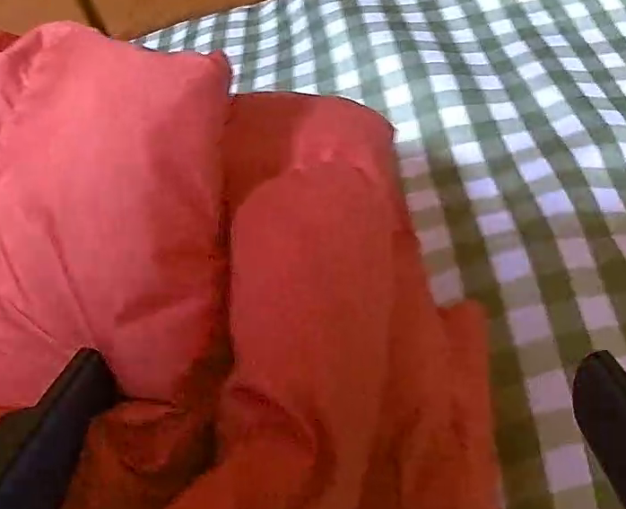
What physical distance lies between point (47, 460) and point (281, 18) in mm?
434

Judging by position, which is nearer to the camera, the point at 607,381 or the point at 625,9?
the point at 607,381

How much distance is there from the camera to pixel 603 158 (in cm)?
26.6

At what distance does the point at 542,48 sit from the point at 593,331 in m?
0.23

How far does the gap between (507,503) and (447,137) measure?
206 mm

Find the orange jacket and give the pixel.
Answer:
(129, 322)

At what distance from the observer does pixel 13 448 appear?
7.8 centimetres

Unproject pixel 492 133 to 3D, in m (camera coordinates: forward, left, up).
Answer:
(0.300, -0.104, 0.069)

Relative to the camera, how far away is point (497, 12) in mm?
385

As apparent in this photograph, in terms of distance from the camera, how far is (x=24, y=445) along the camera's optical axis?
0.08 meters

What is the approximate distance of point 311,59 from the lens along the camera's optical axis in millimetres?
390

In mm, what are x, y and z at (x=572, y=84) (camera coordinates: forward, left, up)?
(314, -167, 107)

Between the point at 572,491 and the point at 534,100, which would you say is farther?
the point at 534,100

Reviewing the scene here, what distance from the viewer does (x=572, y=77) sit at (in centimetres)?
31.8

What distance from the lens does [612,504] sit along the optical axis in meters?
0.15

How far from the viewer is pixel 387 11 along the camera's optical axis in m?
0.41

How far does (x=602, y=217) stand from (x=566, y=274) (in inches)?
1.61
